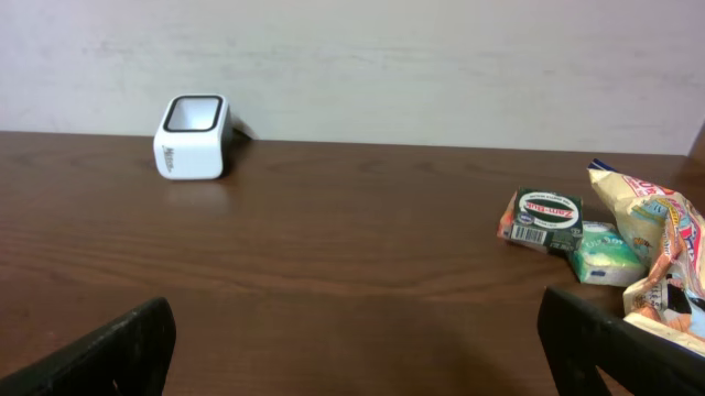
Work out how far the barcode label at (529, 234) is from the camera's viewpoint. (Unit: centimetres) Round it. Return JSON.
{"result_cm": 37}
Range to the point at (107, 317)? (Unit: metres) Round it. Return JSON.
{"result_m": 0.30}
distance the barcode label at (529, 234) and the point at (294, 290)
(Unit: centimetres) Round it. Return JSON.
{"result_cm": 24}
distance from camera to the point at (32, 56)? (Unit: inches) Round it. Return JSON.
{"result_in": 22}
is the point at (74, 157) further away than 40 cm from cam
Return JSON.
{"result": true}
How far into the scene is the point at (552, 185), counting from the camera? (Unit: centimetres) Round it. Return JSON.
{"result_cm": 50}
